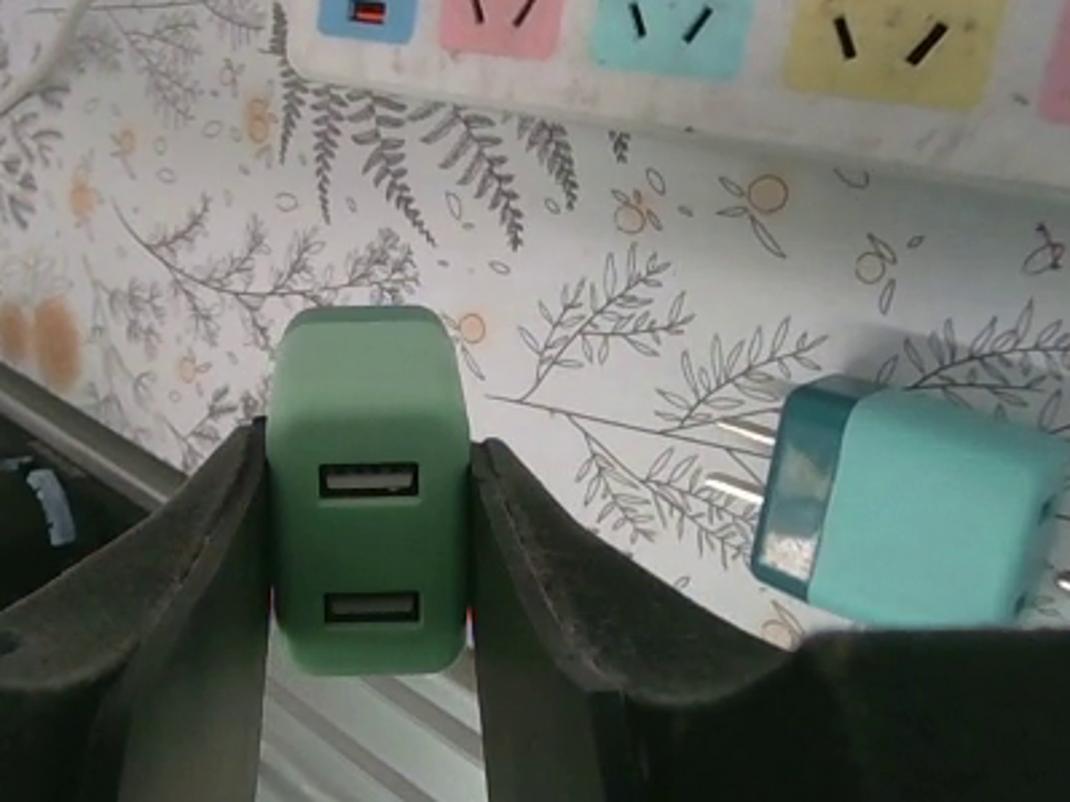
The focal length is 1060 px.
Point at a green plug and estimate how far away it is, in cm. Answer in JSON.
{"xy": [366, 572], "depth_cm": 13.1}
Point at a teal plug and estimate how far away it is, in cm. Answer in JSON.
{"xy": [905, 492], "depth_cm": 18.3}
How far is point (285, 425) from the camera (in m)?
0.129
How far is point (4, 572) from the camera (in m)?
0.410
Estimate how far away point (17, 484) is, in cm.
43.7
